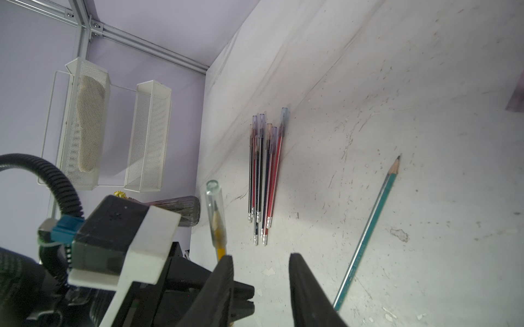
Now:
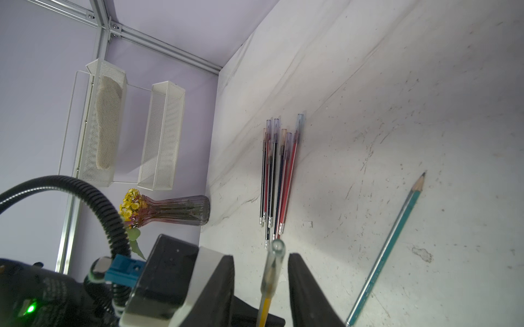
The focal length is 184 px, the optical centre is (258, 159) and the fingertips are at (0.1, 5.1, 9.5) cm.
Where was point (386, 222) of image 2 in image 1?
[366, 207]
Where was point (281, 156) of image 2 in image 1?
[267, 150]
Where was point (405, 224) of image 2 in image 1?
[383, 208]
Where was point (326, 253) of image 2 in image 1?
[311, 243]
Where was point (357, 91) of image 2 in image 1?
[336, 82]
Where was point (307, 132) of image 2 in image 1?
[291, 125]
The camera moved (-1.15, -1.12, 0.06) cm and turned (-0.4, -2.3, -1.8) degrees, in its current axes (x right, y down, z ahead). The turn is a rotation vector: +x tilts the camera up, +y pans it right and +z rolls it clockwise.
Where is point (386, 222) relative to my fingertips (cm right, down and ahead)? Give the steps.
Match in image 1: (366, 207)
Lens distortion: small
Without the rotation = (366, 207) rotated by (0.4, 2.3, 1.8) degrees = (374, 210)
Shift in x = 374 - 386 = -12 px
Pixels from centre = 374 - 258 = 116 px
Depth = (focal length × move right - pixels from centre × move ahead) / shift = (184 × (-1.15) - 116 × 0.06) / (-12) = (-211.6 - 6.96) / (-12) = -218.56 / (-12) = 18.2 cm
Right of the camera ≈ 12.7 cm
Down from the camera ≈ 5.8 cm
Offset = (right, down, depth) - fingertips = (12.7, 5.8, 18.2) - (0.1, 5.1, 9.5) = (12.6, 0.7, 8.7) cm
Is that point where the fingertips would close? no
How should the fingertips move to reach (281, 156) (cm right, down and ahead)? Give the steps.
Match in image 1: (267, 150)
Lens distortion: small
Without the rotation = (267, 150) rotated by (0.4, 2.3, 1.8) degrees = (275, 149)
Shift in y = 149 - 156 = -7 px, too small to triangulate
Depth ≈ 33.9 cm
Right of the camera = (x - centre x) × depth / focal length = (281 - 258) × 33.9 / 184 = 4.2 cm
Down from the camera = (y - centre y) × depth / focal length = (156 - 159) × 33.9 / 184 = -0.6 cm
Offset = (right, down, depth) - fingertips = (4.2, -0.6, 33.9) - (0.1, 5.1, 9.5) = (4.1, -5.7, 24.4) cm
Is that point where the fingertips would close? no
